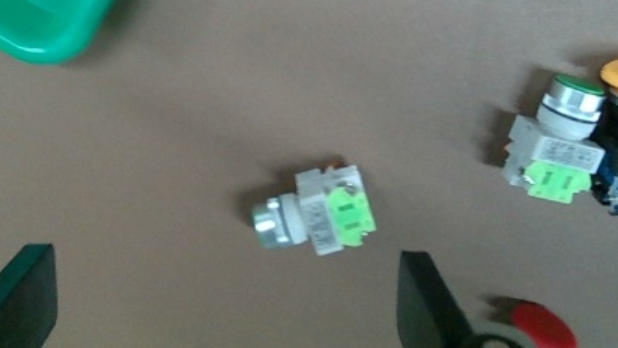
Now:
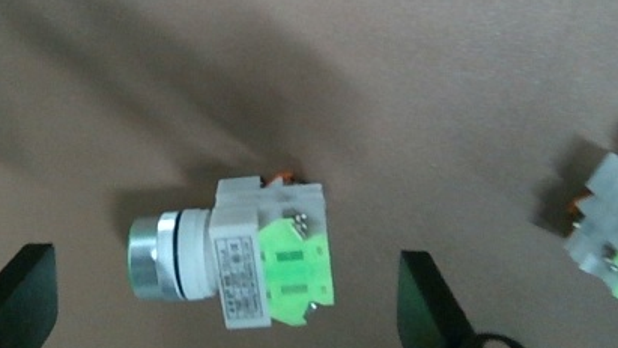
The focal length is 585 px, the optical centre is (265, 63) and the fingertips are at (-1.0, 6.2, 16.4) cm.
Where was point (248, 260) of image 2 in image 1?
[324, 214]
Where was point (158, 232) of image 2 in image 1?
[269, 210]
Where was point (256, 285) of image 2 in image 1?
[331, 227]
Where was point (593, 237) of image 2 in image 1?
[514, 165]
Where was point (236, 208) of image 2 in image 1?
[310, 187]
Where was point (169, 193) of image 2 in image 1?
[266, 187]
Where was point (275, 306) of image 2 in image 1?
[343, 237]
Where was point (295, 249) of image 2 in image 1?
[348, 203]
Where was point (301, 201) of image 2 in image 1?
[346, 176]
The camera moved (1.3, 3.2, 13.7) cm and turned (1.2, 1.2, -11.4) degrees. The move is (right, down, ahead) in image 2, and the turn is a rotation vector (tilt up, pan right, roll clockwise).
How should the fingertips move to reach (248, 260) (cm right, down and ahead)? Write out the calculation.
In image 1: (324, 214)
Lens distortion: small
Corrected for the turn = (324, 214) rotated by (-1.2, -1.2, 11.4) degrees = (280, 234)
Shift in x = 280 − 248 = 32 px
Pixels from centre = 280 − 265 = 15 px
Depth = (focal length × move right − pixels from centre × move ahead) / shift = (585 × 1.3 − 15 × 13.7) / 32 = (760.5 − 205.5) / 32 = 555 / 32 = 17.3 cm
Right of the camera = (x − centre x) × depth / focal length = (248 − 265) × 17.3 / 585 = -0.5 cm
Down from the camera = (y − centre y) × depth / focal length = (260 − 63) × 17.3 / 585 = 5.8 cm
Offset = (right, down, depth) − fingertips = (-0.5, 5.8, 17.3) − (-1.0, 6.2, 16.4) = (0.5, -0.4, 0.9) cm
Is that point where the fingertips would close? maybe
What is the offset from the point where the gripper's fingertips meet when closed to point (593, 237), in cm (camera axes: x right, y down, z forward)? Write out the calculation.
In image 1: (514, 165)
Lens distortion: small
Corrected for the turn = (514, 165) rotated by (-1.2, -1.2, 11.4) degrees = (475, 223)
Shift in x = 475 − 593 = -118 px
Pixels from centre = 475 − 265 = 210 px
Depth = (focal length × move right − pixels from centre × move ahead) / shift = (585 × 1.3 − 210 × 13.7) / (-118) = (760.5 − 2877) / (-118) = -2116.5 / (-118) = 17.9 cm
Right of the camera = (x − centre x) × depth / focal length = (593 − 265) × 17.9 / 585 = 10.0 cm
Down from the camera = (y − centre y) × depth / focal length = (237 − 63) × 17.9 / 585 = 5.3 cm
Offset = (right, down, depth) − fingertips = (10.0, 5.3, 17.9) − (-1.0, 6.2, 16.4) = (11.0, -0.9, 1.5) cm
Is that point where the fingertips would close? no
